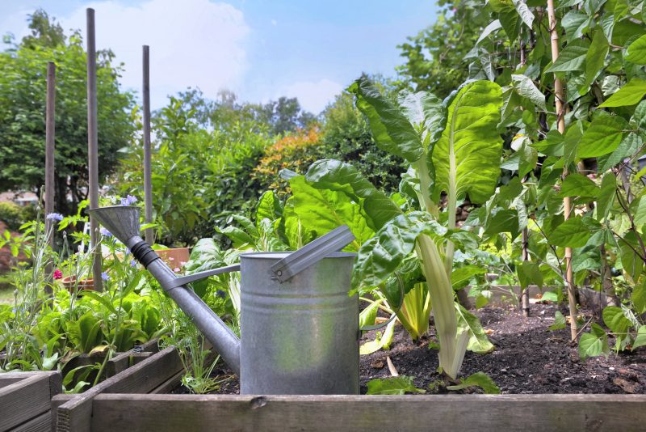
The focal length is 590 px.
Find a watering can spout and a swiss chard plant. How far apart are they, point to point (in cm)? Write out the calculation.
Watering can spout: pixel (170, 281), depth ~ 121.3 cm
Swiss chard plant: pixel (434, 192), depth ~ 121.1 cm
Gap across the image ~ 57.4 cm
Depth gap = 121.3 - 121.1 = 0.2 cm
Straight-line distance = sqrt(gap across the image**2 + depth gap**2) = sqrt(57.4**2 + 0.2**2) = 57.4 cm
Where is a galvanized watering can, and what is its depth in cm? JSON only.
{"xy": [270, 312], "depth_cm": 107.0}
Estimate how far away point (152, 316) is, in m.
1.55
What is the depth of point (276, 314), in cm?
106.7
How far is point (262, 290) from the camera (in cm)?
107.6
